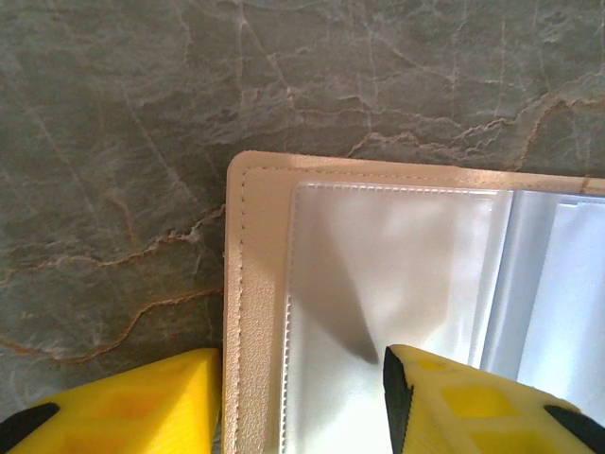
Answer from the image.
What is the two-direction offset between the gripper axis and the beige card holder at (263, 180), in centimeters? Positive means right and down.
-0.9, -4.5
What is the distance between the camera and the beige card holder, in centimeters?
8.3
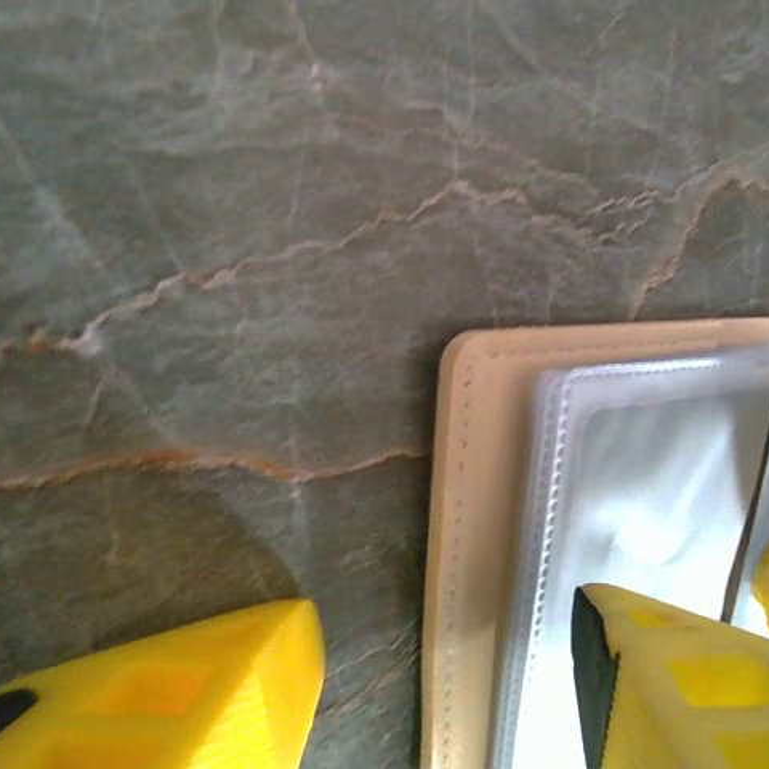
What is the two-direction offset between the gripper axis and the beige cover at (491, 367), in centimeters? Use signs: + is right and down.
+0.7, -3.5
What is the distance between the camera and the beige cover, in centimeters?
9.1
